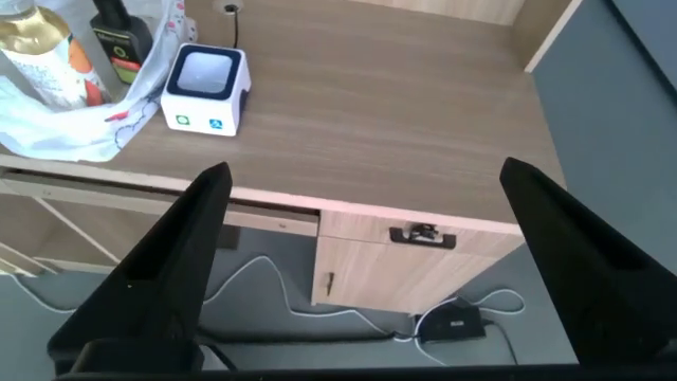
**What distance is the point at [500, 358] from the camera at?
A. 0.321 metres
B. 1.069 metres
C. 0.585 metres**
B. 1.069 metres

**depth of the point at [217, 275]
A. 1.024 metres
B. 2.157 metres**
A. 1.024 metres

**Report the depth value at the point at [39, 106].
A. 0.153 metres
B. 0.373 metres
C. 0.239 metres
D. 0.582 metres**
B. 0.373 metres

**farther from camera: the point at [551, 323] or the point at [606, 314]?
A. the point at [606, 314]
B. the point at [551, 323]**
B. the point at [551, 323]

**Is the point at [588, 197] less than 0.9 metres away from where the picture was taken?
A. No
B. Yes**
A. No

